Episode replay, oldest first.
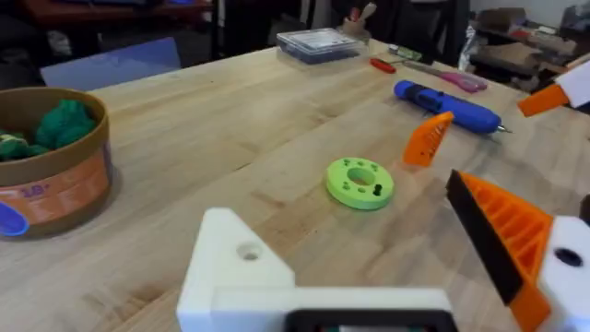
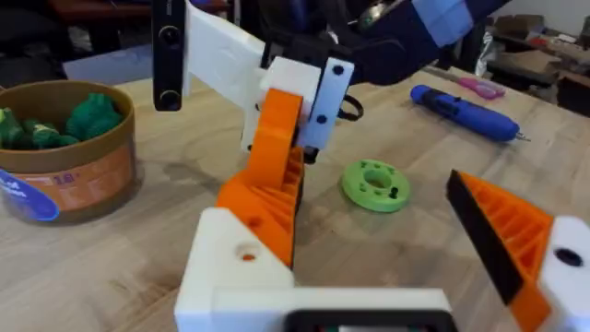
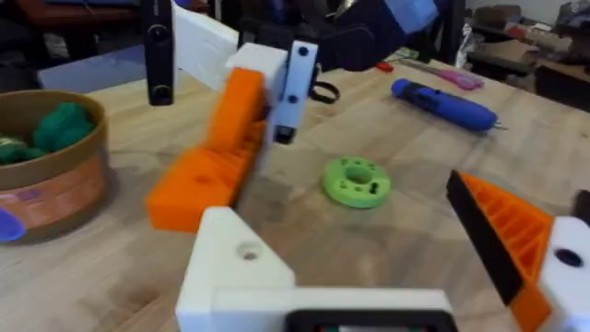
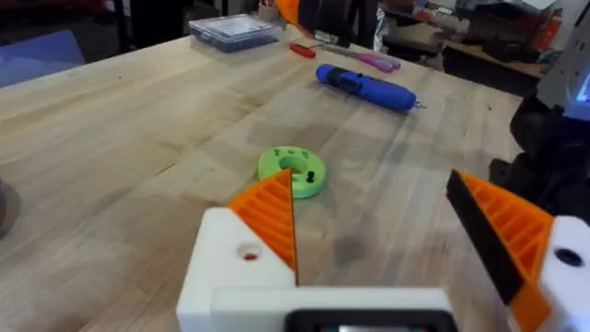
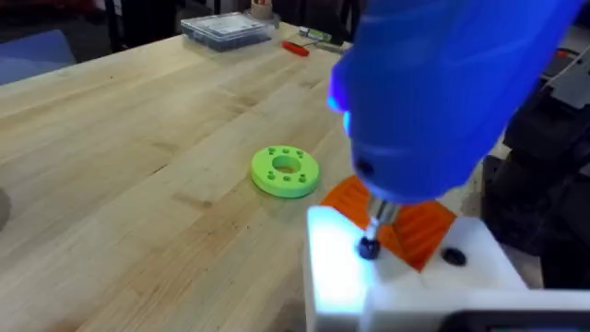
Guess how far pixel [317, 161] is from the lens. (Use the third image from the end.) approx. 49.0 centimeters
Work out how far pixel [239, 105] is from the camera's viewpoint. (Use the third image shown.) approx. 19.1 centimeters
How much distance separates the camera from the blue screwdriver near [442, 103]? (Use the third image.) approx. 63.3 centimeters
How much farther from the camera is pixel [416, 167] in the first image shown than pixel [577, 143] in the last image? 16.2 centimeters
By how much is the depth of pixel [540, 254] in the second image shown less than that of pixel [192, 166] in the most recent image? 31.4 centimeters
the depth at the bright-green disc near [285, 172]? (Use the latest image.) approx. 44.3 centimeters
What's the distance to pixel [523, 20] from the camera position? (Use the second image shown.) approx. 160.6 centimeters
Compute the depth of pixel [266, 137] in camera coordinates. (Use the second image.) approx. 17.1 centimeters
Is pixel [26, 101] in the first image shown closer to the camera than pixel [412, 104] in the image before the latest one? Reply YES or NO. YES
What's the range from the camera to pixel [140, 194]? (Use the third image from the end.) approx. 39.3 centimeters
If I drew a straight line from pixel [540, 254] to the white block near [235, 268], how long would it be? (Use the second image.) approx. 10.3 centimeters
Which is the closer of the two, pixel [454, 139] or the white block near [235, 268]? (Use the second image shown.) the white block near [235, 268]
